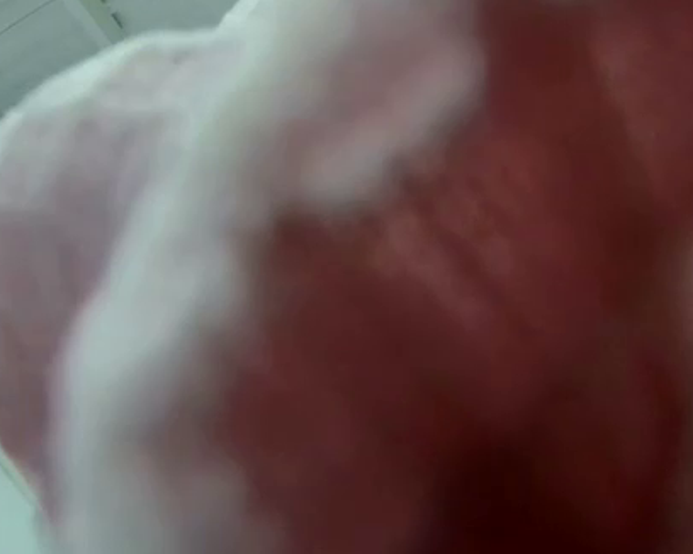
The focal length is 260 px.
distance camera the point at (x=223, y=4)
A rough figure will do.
About 88 centimeters.
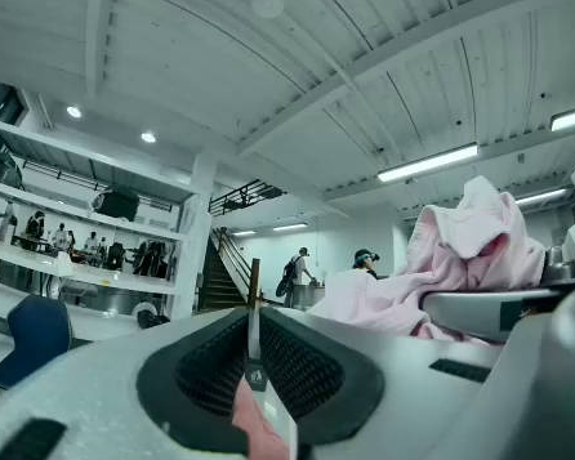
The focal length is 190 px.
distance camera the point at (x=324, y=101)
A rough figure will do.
About 147 centimeters.
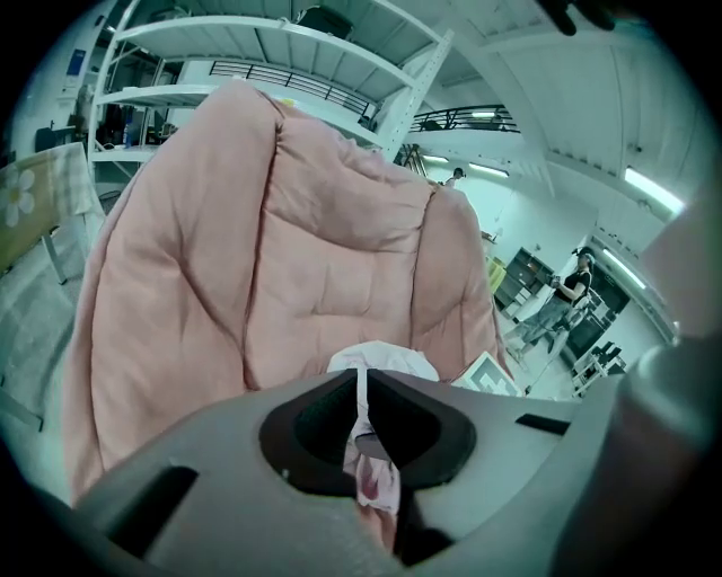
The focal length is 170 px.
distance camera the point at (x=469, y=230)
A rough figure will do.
About 36 centimeters.
